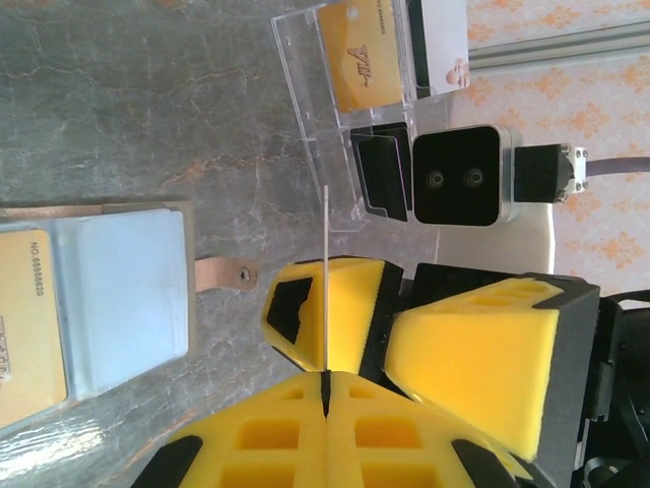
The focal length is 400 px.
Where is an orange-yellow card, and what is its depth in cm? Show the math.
Pixel: (30, 325)
Endpoints: (33, 230), (33, 414)
Apparent span = 414 - 230 = 184 px
Actual span ~ 8.6 cm
Depth = focal length * actual span / apparent span = 400 * 8.6 / 184 = 18.7 cm
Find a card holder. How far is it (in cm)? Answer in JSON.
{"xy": [127, 295], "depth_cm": 22.0}
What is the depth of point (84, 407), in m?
0.216
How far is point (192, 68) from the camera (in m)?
0.252
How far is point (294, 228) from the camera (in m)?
0.360
